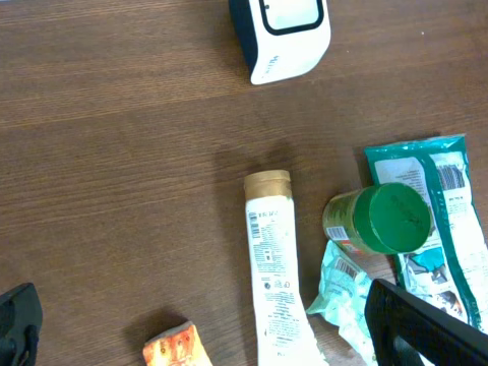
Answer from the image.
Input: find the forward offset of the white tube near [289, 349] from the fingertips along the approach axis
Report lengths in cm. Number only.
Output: 13.8
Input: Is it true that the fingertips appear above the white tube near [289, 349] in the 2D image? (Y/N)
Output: Y
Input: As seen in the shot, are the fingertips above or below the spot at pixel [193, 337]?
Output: above
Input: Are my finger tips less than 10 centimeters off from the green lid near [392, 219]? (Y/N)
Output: N
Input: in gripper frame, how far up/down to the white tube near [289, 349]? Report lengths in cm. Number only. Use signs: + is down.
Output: 20.3
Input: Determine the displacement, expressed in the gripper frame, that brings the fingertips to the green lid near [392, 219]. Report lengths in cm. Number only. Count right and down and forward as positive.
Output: (17.3, 9.0, 18.7)
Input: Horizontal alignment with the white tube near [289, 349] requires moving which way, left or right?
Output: right
